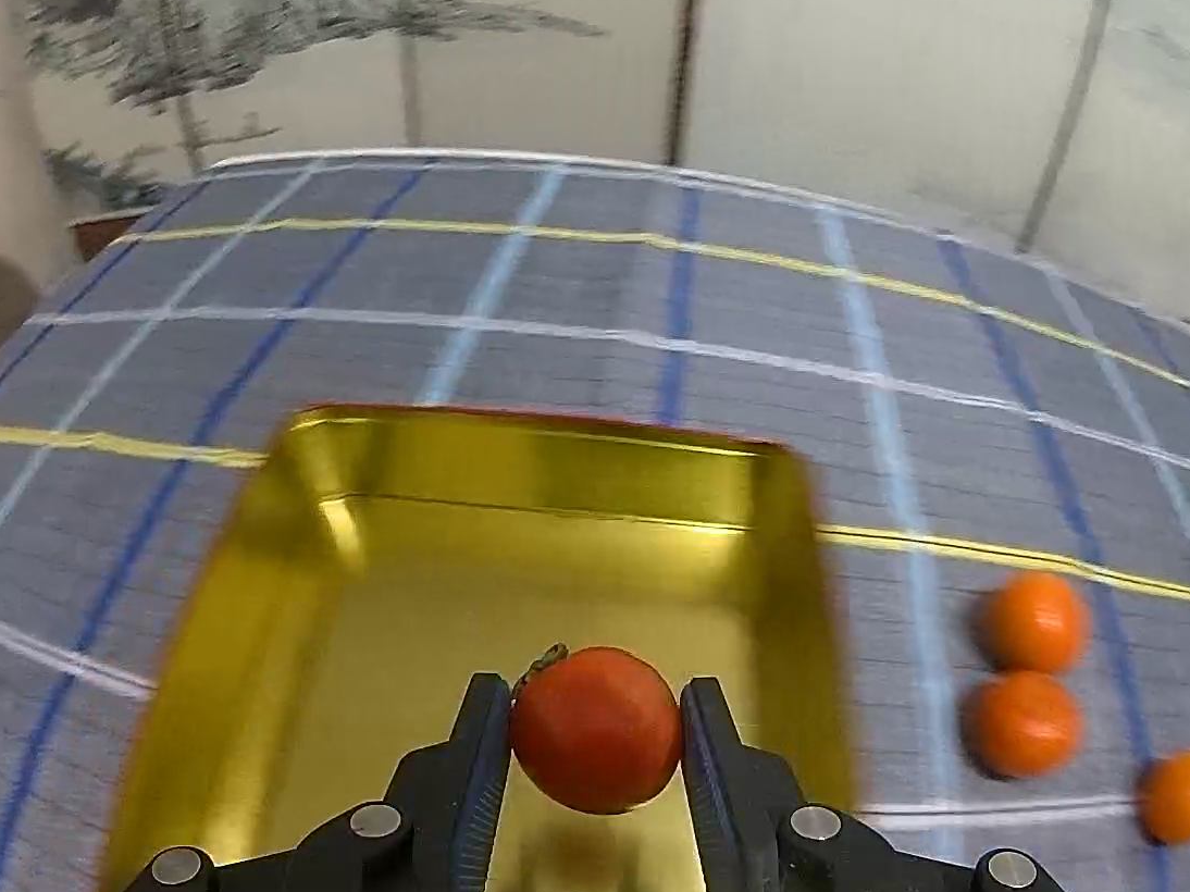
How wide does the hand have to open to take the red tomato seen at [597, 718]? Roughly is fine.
around 3 centimetres
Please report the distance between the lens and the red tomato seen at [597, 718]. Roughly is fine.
around 11 centimetres
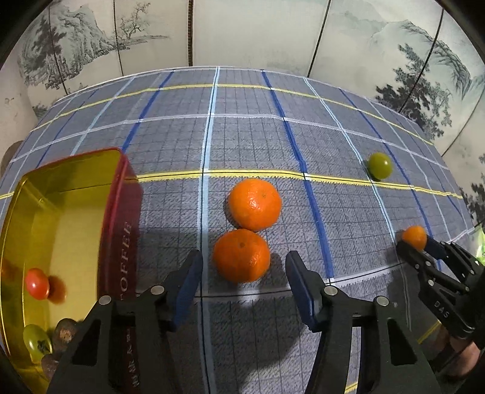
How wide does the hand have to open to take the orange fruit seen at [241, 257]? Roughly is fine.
around 4 centimetres
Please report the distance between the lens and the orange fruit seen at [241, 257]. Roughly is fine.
around 11 centimetres
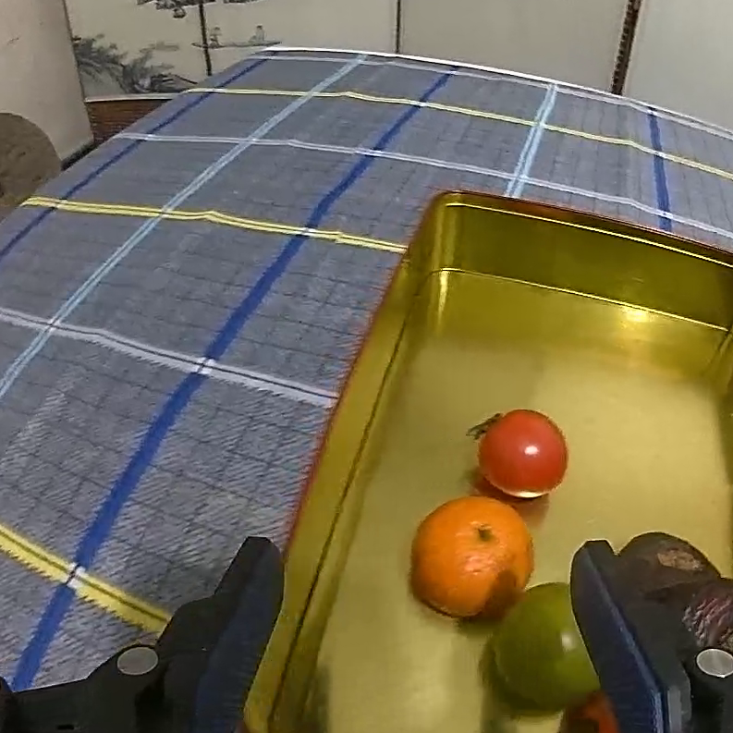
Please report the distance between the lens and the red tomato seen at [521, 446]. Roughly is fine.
around 19 centimetres
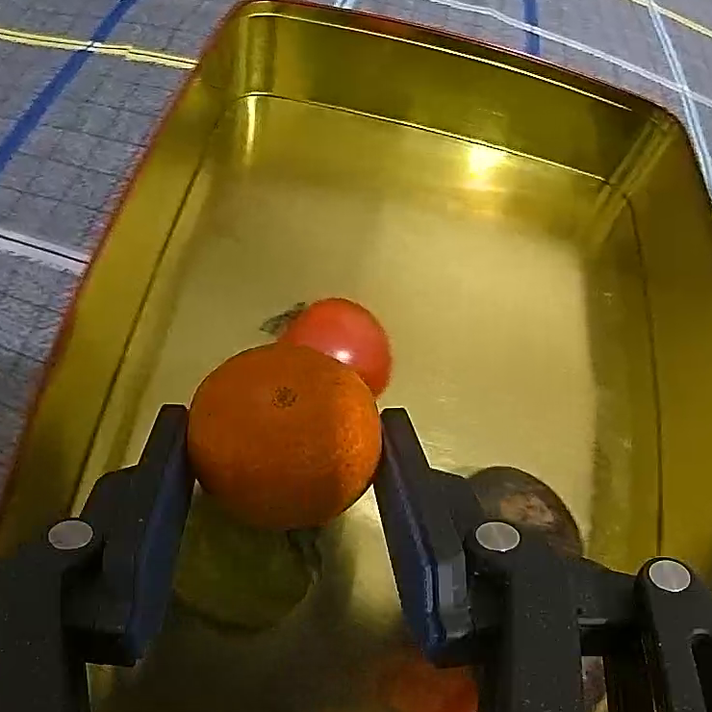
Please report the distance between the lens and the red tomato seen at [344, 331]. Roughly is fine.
around 15 centimetres
